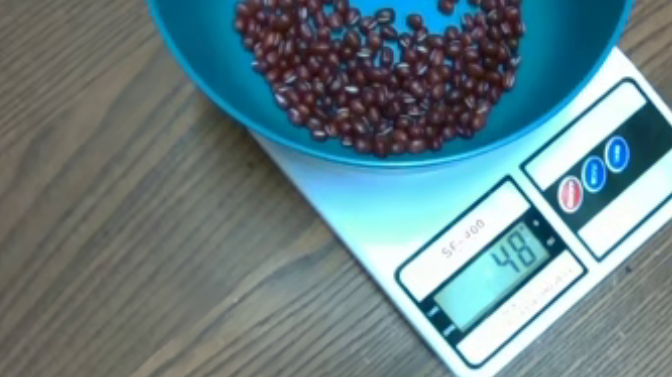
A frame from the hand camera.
So how far is the point at (501, 341) from the scale seen at (553, 238)? Measure in centimetres.
About 5.1 centimetres apart.

So how far is the point at (130, 95) from the point at (515, 186)? Measure in centimetres.
About 18.5 centimetres apart.

So how far is the point at (31, 144) from the point at (388, 1)? Measure in centimetres.
About 17.9 centimetres apart.

So how far is the point at (61, 5) from the point at (503, 37)? Measure in centimetres.
About 21.4 centimetres apart.

Along the optical axis, what's the offset from the scale seen at (553, 238) to the point at (61, 5)? Measure in centimetres.
Around 6.7 centimetres, I think.

